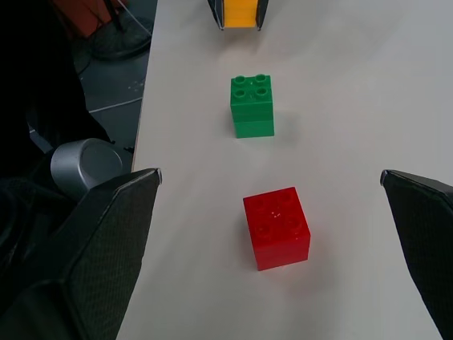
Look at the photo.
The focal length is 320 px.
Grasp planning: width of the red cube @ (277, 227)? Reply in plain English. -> About 0.028 metres across.
